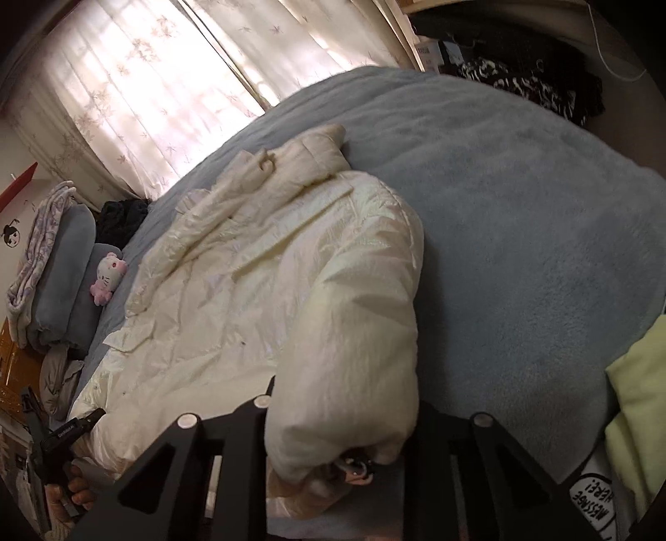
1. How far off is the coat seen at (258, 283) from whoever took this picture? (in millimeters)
260 mm
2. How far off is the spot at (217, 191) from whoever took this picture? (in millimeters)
366 mm
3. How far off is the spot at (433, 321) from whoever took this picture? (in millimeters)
160 mm
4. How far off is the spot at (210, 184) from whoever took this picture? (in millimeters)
691 mm
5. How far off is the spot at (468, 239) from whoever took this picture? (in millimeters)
187 mm
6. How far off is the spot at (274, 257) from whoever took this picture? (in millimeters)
270 mm
